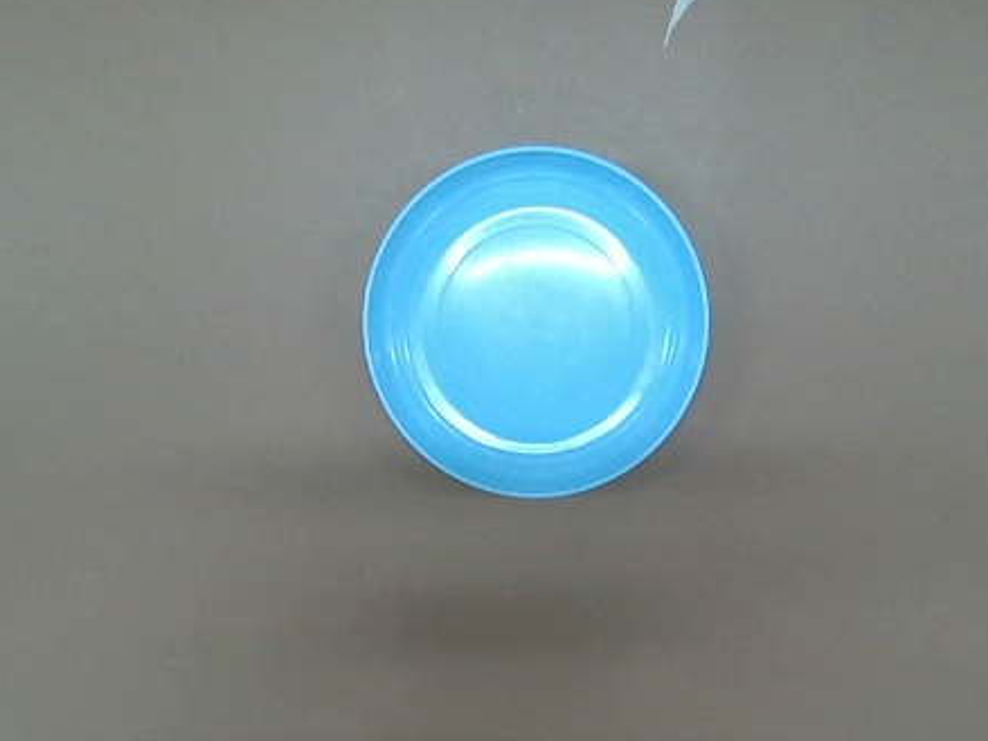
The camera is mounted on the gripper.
how wide is the blue plate at (x=536, y=305), more than 11 cm? Return a boolean.
True
what is distance of the blue plate at (x=536, y=305) to the camera
Its depth is about 51.4 cm.
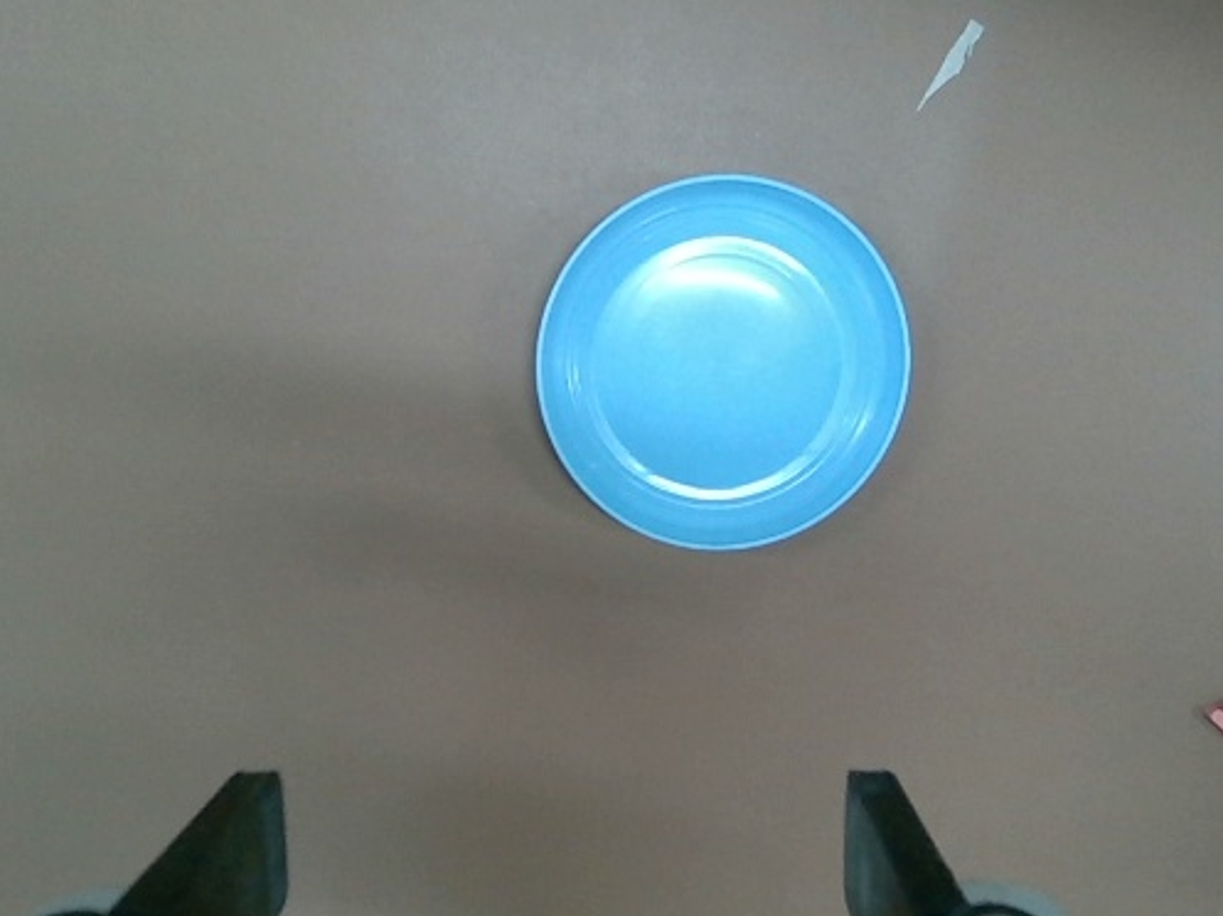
what is distance of the blue plate at (x=722, y=336) to the camera
Its depth is about 51.6 cm.
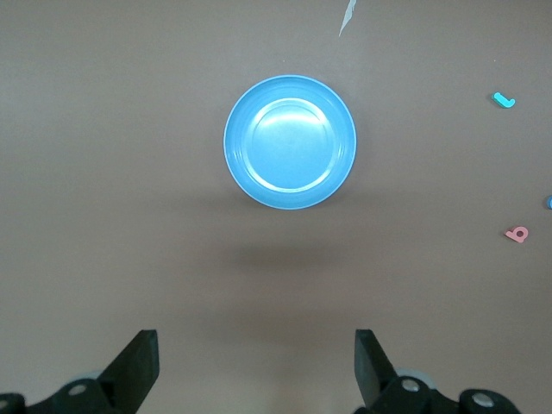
what is distance of the blue plate at (x=290, y=134) to the camera
Its depth is about 51.3 cm.
